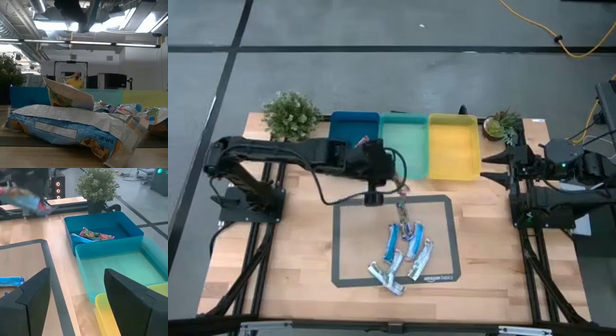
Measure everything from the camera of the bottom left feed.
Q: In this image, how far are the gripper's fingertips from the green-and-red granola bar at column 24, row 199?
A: 260 mm
